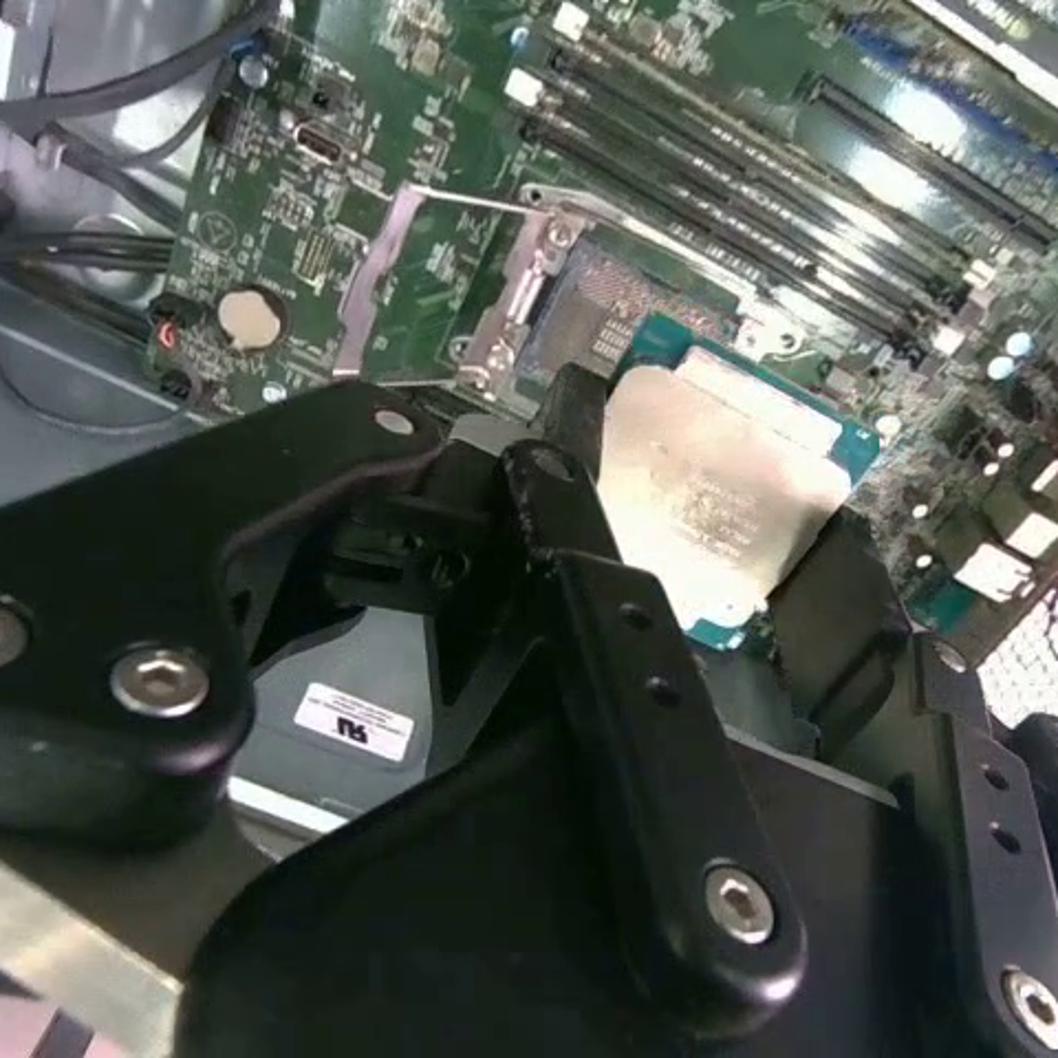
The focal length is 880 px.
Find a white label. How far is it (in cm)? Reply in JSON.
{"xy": [329, 710], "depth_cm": 23.4}
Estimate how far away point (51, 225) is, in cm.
29.3
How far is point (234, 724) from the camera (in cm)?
6.1
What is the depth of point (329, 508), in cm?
9.0
